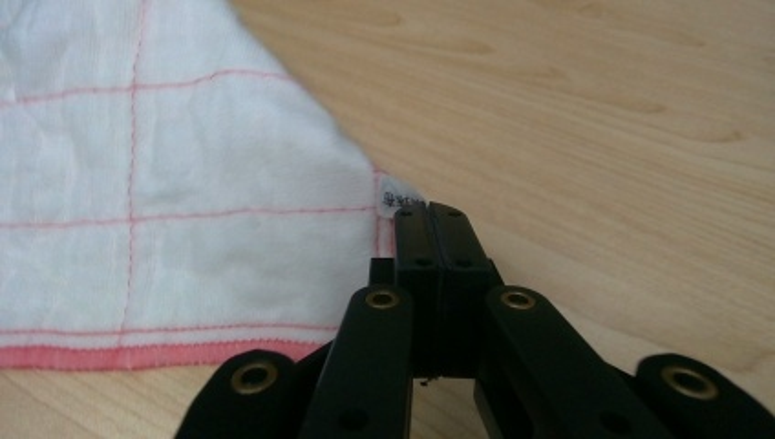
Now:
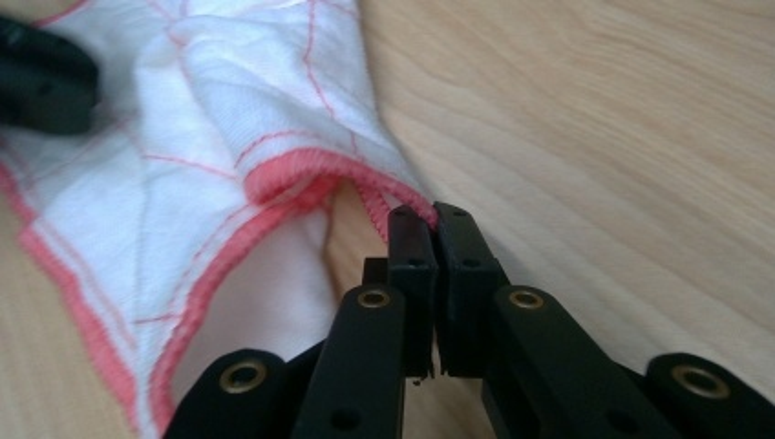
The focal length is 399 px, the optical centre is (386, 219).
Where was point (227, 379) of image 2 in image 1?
on the gripper
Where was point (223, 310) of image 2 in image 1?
out of view
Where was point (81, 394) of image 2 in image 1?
out of view
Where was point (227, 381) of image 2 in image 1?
on the gripper
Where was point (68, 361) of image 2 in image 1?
out of view
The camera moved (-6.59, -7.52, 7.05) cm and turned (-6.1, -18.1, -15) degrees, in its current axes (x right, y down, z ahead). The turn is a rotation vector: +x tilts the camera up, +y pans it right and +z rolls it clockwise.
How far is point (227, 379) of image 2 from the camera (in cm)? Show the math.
In image 1: it moves with the camera, so can't triangulate
Depth by eye ≈ 5.8 cm
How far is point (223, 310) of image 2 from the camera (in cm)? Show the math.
In image 1: out of view, so can't triangulate
Depth by eye ≈ 9.7 cm
